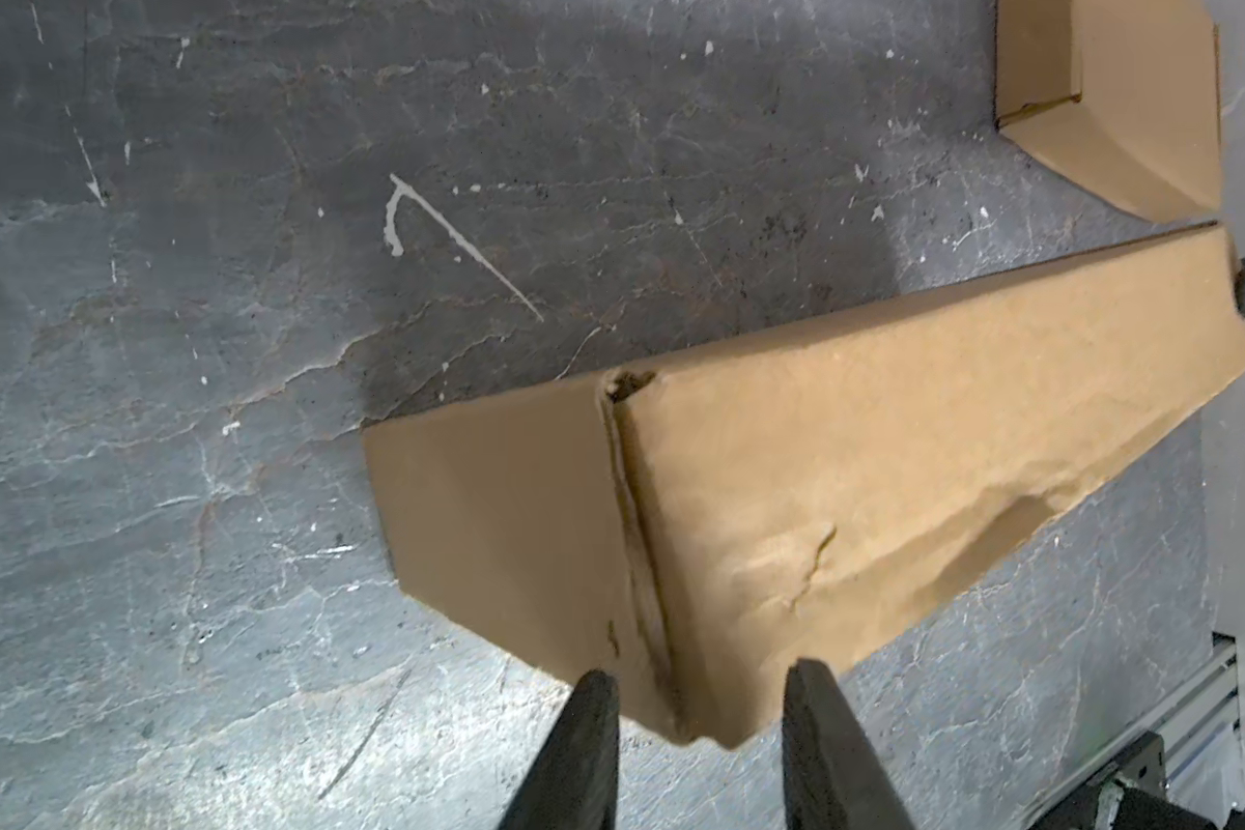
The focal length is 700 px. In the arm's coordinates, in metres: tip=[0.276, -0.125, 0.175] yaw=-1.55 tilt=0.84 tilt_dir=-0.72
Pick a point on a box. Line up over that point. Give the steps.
Box: at (680, 520)
Going straight down, the gripper lands at: (577, 646)
Offset right in the image ≈ 0.004 m
Offset up in the image ≈ 0.022 m
Image right, in the arm's axes = (cos(yaw), sin(yaw)) = (cos(-1.55), sin(-1.55)) = (0.021, -1.000)
Image up, in the arm's axes = (-sin(yaw), cos(yaw)) = (1.000, 0.021)
Move = offset right × image right + offset up × image up = 0.004 × (0.021, -1.000) + 0.022 × (1.000, 0.021) = (0.022, -0.004) m
Target = tip + move = (0.276, -0.125) + (0.022, -0.004) = (0.298, -0.129) m
Distance to move = √(0.022² + (-0.004)²) = 0.022 m
Lined up before the move (within 0.02 m)? 0.022 ≥ 0.02, so no
